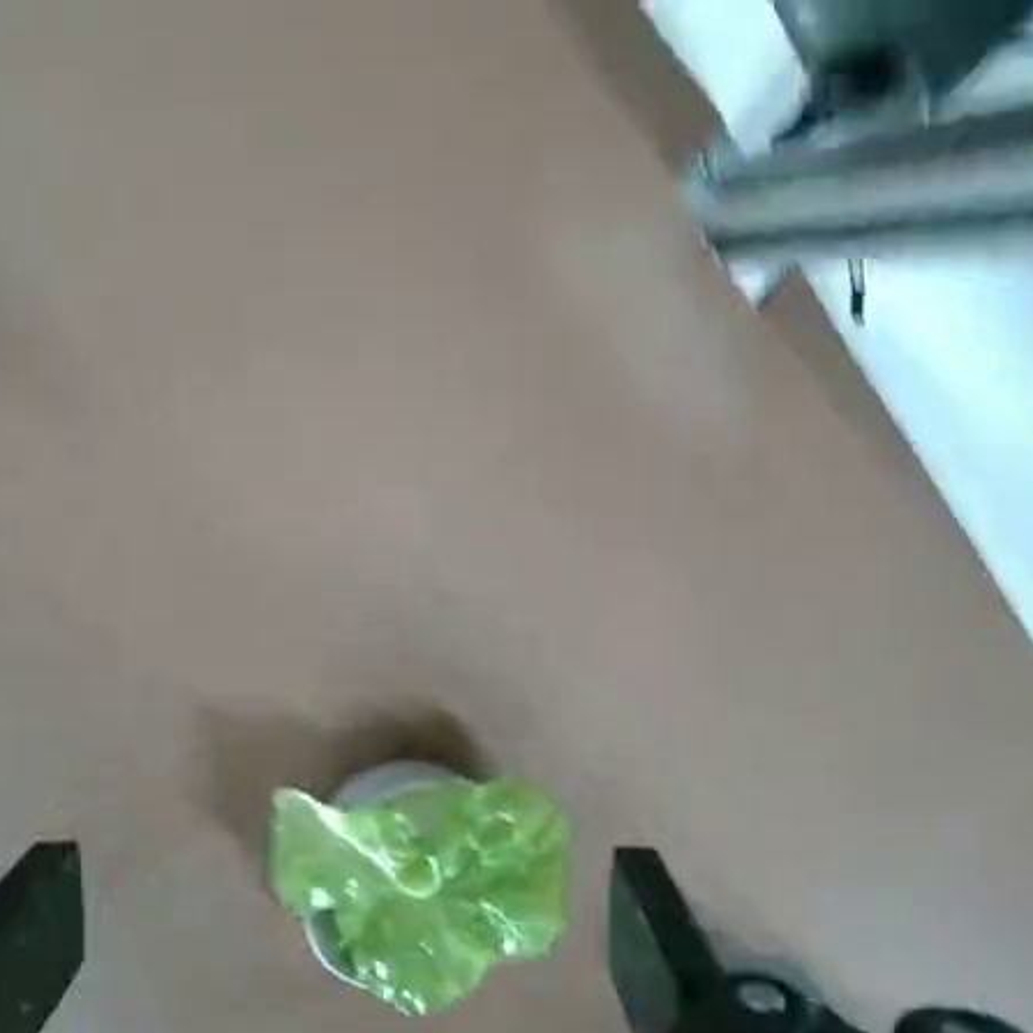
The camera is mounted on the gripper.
What's the camera's distance to the lettuce? No need to be exact.

About 410 mm

For a two-finger grasp, how wide is the lettuce? No need to be exact.

About 137 mm

